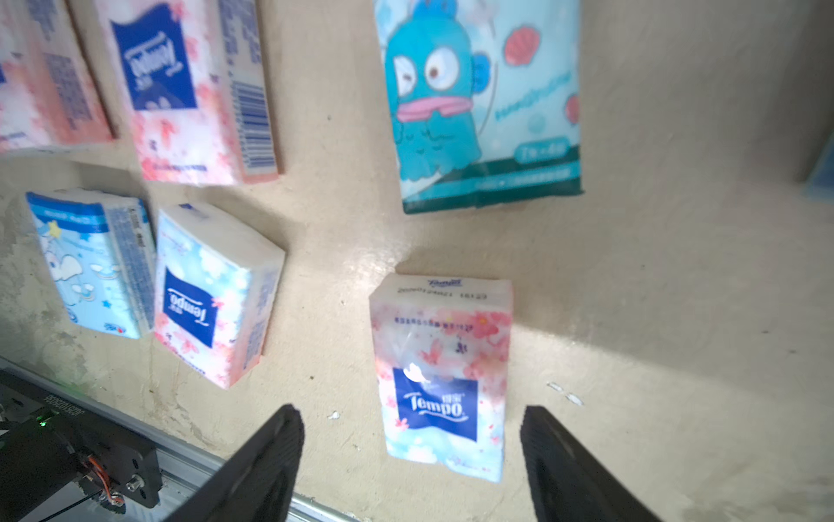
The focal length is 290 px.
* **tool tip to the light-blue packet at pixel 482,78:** 3.9 inches
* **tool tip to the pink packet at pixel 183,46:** 5.5 inches
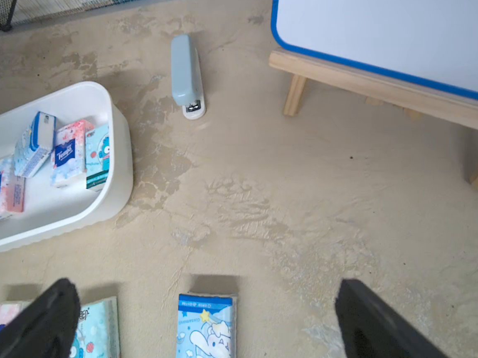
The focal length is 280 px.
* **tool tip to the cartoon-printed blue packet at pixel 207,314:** 7.3 inches
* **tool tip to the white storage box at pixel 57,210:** 13.5 inches
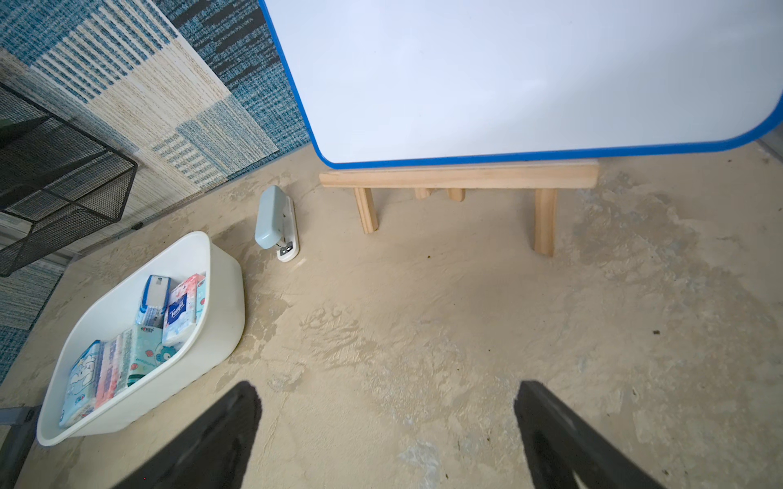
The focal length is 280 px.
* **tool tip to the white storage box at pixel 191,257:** 15.3 inches
